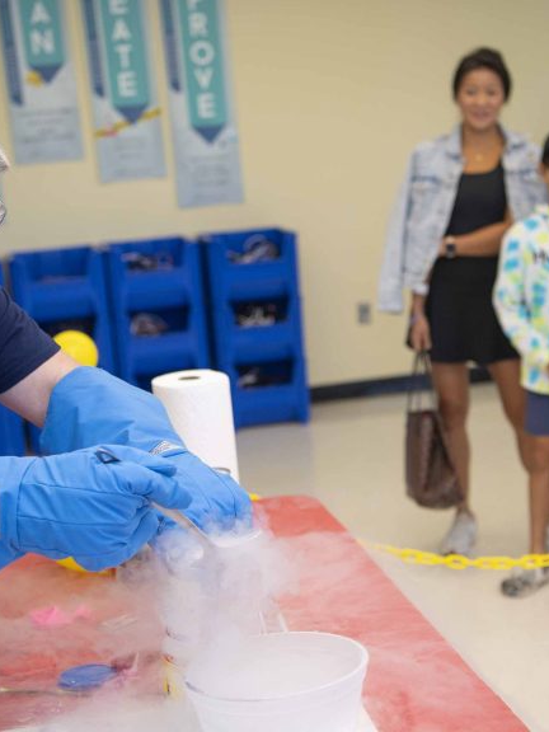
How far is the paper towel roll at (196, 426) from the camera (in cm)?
185.3
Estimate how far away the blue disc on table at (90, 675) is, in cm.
154.9
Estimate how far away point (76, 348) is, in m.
2.656
